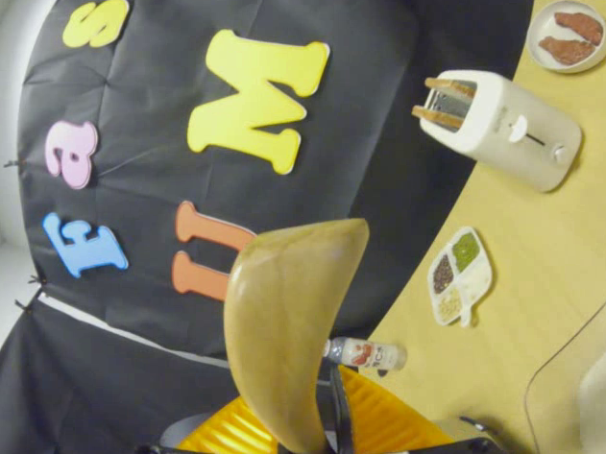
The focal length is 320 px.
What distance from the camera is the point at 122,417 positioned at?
2.787ft

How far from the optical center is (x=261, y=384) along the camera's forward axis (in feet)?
0.229

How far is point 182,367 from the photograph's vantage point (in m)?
0.838

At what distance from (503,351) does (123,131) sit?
1.017m

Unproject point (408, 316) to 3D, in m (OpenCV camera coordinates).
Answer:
(0.249, 0.236, 0.673)

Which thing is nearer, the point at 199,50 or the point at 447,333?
the point at 447,333

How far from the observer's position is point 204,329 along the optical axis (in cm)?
91.6

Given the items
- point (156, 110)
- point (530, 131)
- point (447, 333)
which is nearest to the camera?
point (530, 131)

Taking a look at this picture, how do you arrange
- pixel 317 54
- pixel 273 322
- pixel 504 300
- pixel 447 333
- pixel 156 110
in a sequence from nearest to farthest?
pixel 273 322, pixel 504 300, pixel 447 333, pixel 317 54, pixel 156 110

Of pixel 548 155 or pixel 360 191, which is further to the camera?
pixel 360 191

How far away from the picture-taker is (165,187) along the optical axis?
2.582ft

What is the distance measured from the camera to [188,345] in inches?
36.48

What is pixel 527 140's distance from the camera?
0.275 metres

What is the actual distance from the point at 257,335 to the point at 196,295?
0.903 m

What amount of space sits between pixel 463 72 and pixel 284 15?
0.436m

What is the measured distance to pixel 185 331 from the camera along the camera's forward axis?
0.921 m

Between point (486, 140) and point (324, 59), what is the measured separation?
1.483 ft

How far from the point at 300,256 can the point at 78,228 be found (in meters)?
1.078

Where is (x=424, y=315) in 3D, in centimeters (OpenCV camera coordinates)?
(25.9, 21.1, 60.3)

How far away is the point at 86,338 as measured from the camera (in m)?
0.848

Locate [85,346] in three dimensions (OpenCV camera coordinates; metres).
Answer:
(-0.805, 0.474, 0.848)

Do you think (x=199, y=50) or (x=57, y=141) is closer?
(x=199, y=50)

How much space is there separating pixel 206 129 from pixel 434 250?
2.083 feet
